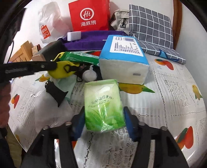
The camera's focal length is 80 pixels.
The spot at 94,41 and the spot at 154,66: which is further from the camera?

the spot at 94,41

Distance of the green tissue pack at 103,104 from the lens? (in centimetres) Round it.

approximately 10 centimetres

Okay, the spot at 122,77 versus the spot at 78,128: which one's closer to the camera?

the spot at 78,128

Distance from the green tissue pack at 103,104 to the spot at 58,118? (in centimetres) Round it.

approximately 9 centimetres

